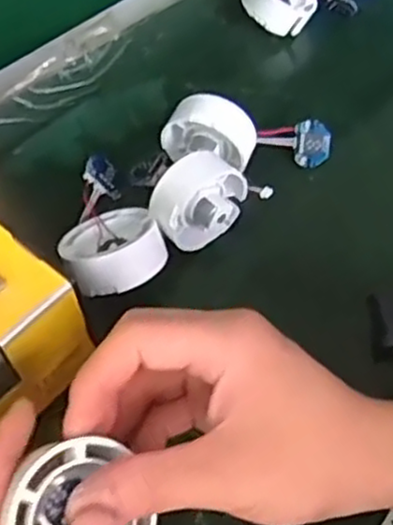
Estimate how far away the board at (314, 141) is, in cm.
45.1
